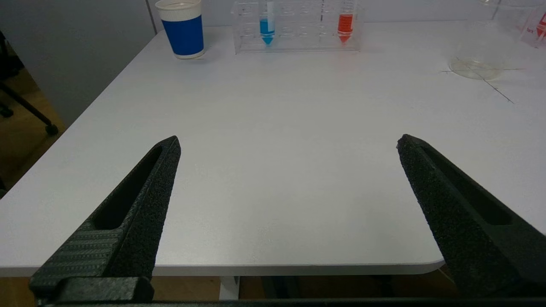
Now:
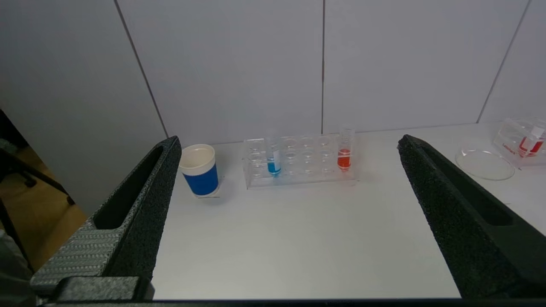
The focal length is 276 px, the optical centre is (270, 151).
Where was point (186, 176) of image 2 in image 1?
[165, 24]
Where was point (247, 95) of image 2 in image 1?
out of view
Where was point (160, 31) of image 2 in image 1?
out of view
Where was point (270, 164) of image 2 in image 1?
[263, 22]
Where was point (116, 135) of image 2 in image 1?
[93, 13]
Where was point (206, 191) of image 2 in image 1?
[189, 51]
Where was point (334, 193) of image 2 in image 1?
[332, 56]
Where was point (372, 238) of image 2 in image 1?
[372, 85]
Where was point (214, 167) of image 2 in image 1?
[199, 17]
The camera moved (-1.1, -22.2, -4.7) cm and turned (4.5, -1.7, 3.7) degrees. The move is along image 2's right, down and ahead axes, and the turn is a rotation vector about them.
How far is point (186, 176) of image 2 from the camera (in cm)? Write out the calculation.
In image 1: (165, 24)
Lens distortion: small
With the camera's turn undone = (165, 24) rotated by (-4.5, 1.7, -3.7) degrees = (170, 57)
Disparity in y = 57 − 176 = -119 px
Pixels from centre = 57 − 151 = -94 px
Depth = (focal length × move down − pixels from centre × move ahead) / disparity = (276 × (-22.2) − (-94) × (-4.7)) / (-119) = (-6127.2 − 441.8) / (-119) = -6569 / (-119) = 55.2 cm
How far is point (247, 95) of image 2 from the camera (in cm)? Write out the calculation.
In image 1: out of view, so can't triangulate
Depth ≈ 66.4 cm
